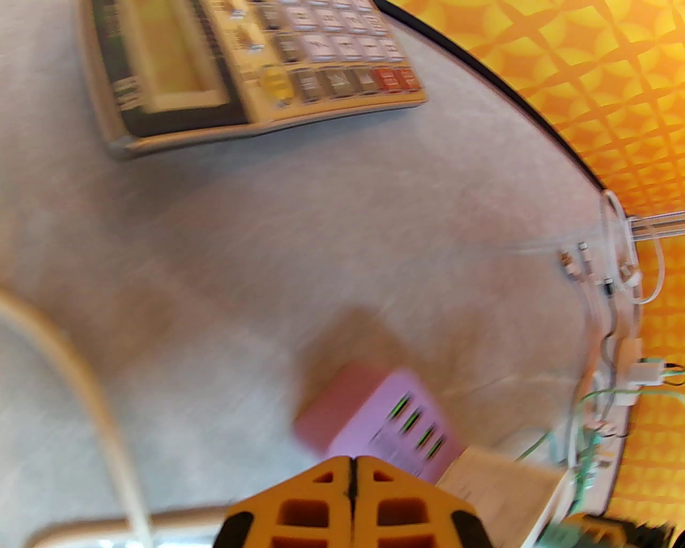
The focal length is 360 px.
Give me the depth of the spot at pixel (243,163). Answer in a sentence.
=> Looking through the camera, the spot at pixel (243,163) is about 140 mm away.
what is distance of the spot at pixel (159,12) to the camera
Answer in a sentence.
=> The distance from the camera to the spot at pixel (159,12) is 86 mm.
In this picture, how far from the camera is the spot at pixel (282,134)? Answer in a sentence.
=> Measured from the camera, the spot at pixel (282,134) is 150 mm away.
Which is closer to the camera if you compare the spot at pixel (176,163) and the spot at pixel (511,439)? Answer in a sentence.
=> Of the spot at pixel (176,163) and the spot at pixel (511,439), the one in front from the camera's view is the spot at pixel (176,163).
How far are the spot at pixel (511,439) and the spot at pixel (122,56) from each other? Answer in a sentence.
=> Taking depth into account, the spot at pixel (511,439) and the spot at pixel (122,56) are 306 mm apart.
What is the depth value of the spot at pixel (83,69)? Answer in a sentence.
=> From the look of it, the spot at pixel (83,69) is 99 mm from the camera.
What distance is the spot at pixel (122,56) from the camera at? Answer in a sentence.
=> The camera is separated from the spot at pixel (122,56) by 75 mm.
How far is the spot at pixel (159,12) away from the spot at pixel (282,134)? Answer in a sentence.
=> Measured in 3D, the distance from the spot at pixel (159,12) to the spot at pixel (282,134) is 83 mm.
